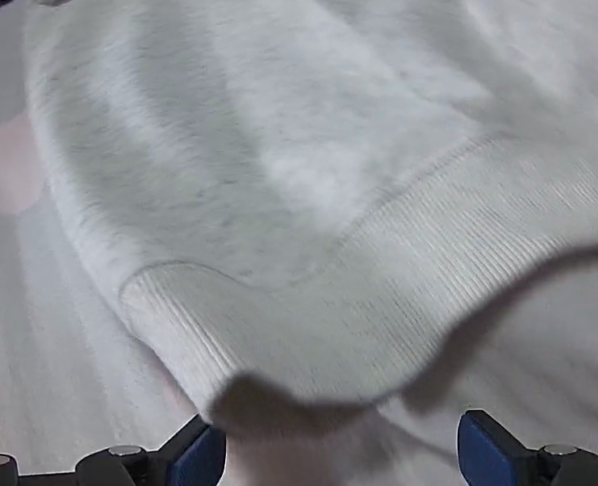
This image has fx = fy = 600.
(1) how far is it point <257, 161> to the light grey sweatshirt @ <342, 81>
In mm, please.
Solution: 56 mm.
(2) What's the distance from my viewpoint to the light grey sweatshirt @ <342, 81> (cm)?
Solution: 27 cm.
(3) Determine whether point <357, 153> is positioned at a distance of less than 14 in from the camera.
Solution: Yes.
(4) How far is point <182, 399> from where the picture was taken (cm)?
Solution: 20 cm.
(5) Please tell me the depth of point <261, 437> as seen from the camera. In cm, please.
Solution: 19 cm.
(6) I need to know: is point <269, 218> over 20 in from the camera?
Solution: No.
